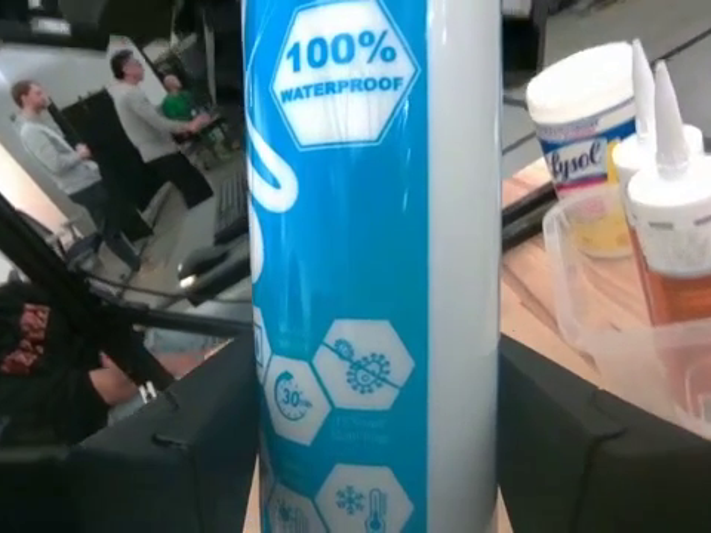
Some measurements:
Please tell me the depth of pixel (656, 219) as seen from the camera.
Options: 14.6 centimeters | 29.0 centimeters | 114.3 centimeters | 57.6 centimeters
29.0 centimeters
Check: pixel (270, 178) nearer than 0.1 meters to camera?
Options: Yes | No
Yes
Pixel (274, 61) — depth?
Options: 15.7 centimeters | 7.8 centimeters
7.8 centimeters
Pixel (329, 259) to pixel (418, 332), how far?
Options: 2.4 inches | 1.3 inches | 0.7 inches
0.7 inches
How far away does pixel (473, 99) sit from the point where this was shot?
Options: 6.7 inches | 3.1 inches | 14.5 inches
3.1 inches
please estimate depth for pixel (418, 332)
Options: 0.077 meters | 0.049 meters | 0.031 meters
0.077 meters
